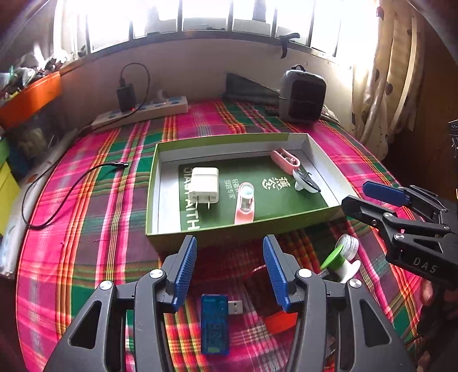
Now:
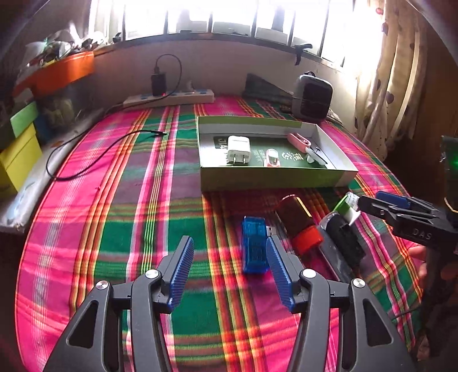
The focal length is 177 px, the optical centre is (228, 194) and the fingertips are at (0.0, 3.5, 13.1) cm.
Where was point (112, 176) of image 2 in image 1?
[73, 228]
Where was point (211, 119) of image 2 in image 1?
[176, 144]
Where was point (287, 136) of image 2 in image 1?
[271, 154]
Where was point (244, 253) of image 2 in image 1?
[203, 333]
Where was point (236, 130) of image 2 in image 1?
[207, 153]
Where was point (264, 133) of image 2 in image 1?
[242, 152]
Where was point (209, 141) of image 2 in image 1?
[171, 173]
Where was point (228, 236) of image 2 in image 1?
[187, 312]
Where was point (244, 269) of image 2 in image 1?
[202, 352]
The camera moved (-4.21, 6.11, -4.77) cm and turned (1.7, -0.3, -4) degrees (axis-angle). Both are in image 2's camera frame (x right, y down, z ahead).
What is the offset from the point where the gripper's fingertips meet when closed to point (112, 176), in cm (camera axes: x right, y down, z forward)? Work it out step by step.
Match in image 1: (73, 228)
Lens distortion: too large to triangulate
Depth by eye ≈ 21.1 cm
Right of the camera ≈ -16.6 cm
Down from the camera ≈ -2.5 cm
From the fingertips = (right, down, depth) − fingertips = (-16.6, -2.5, 21.1) − (0.0, 3.5, 13.1) = (-16.6, -6.0, 8.0) cm
Between the fingers? no
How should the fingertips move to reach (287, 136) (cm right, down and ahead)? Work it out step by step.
Match in image 1: (271, 154)
Lens distortion: too large to triangulate
Depth by eye ≈ 31.5 cm
Right of the camera ≈ 11.3 cm
Down from the camera ≈ -11.2 cm
From the fingertips = (right, down, depth) − fingertips = (11.3, -11.2, 31.5) − (0.0, 3.5, 13.1) = (11.3, -14.7, 18.4) cm
Between the fingers? no
